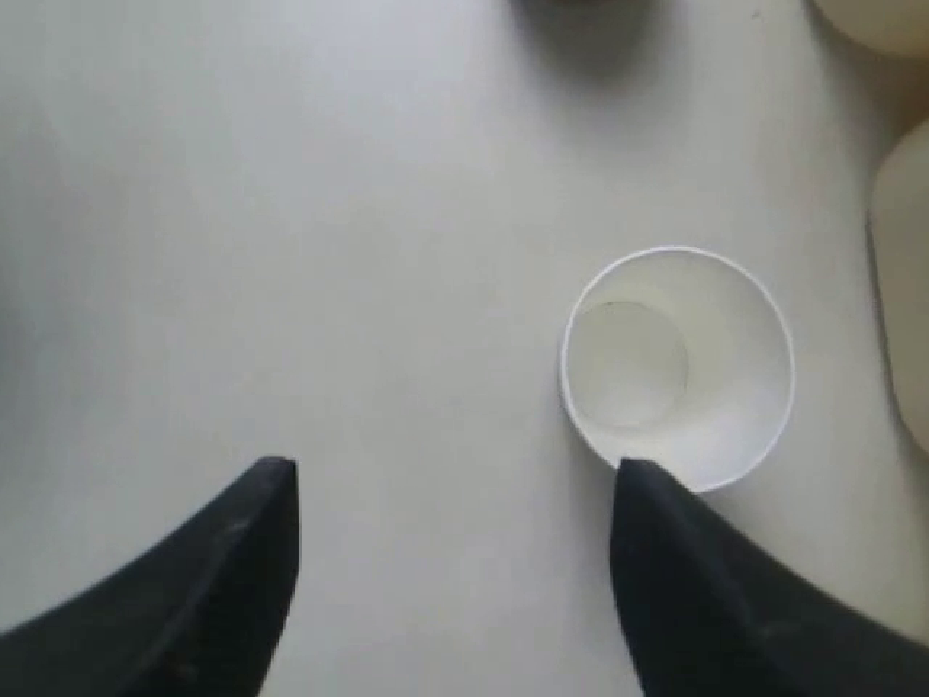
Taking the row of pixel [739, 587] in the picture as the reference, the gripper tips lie above it.
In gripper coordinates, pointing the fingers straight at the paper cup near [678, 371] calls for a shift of 9.4 cm to the right and 5.5 cm down.
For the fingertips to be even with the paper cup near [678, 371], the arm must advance 17.3 cm.
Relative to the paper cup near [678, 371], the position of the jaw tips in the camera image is lower.
